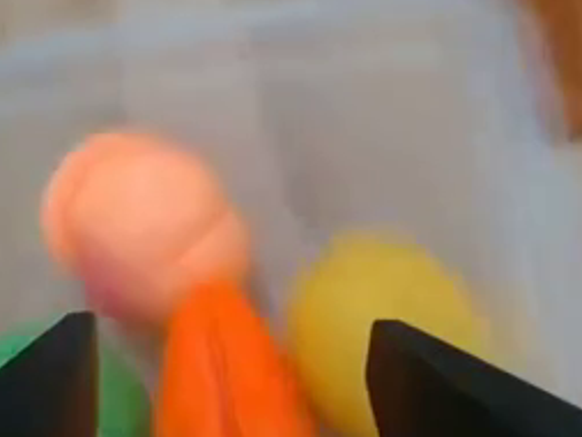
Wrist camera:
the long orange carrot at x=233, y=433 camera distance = 15.3 centimeters
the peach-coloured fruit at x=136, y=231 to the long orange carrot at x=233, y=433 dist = 5.6 centimeters
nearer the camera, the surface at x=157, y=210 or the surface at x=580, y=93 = the surface at x=157, y=210
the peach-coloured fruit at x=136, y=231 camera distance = 18.0 centimeters
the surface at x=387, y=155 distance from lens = 23.8 centimeters
